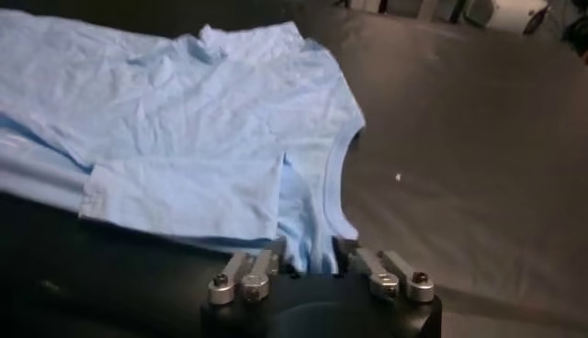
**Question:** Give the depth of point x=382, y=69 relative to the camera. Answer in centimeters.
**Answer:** 47.3 centimeters or so.

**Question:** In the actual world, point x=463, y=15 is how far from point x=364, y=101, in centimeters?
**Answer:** approx 267.8 centimeters

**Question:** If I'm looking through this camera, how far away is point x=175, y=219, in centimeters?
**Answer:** The depth is 25.9 centimeters.

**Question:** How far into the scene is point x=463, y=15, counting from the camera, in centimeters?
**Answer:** Approximately 244.6 centimeters.

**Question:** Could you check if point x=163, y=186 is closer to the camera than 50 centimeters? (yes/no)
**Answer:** Yes.

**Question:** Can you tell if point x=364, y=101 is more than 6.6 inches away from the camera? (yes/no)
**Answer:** Yes.

